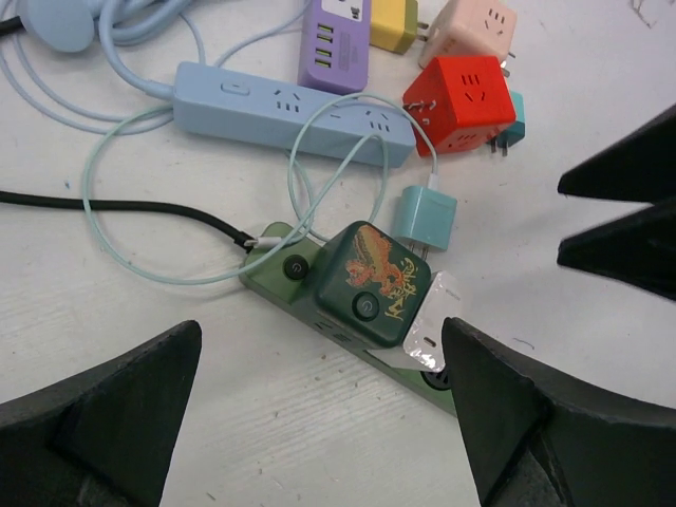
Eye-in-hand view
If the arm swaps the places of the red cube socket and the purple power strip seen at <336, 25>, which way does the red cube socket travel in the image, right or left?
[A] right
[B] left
B
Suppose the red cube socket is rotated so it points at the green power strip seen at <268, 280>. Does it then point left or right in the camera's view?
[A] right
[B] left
B
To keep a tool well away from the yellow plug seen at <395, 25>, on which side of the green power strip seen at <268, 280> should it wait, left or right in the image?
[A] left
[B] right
A
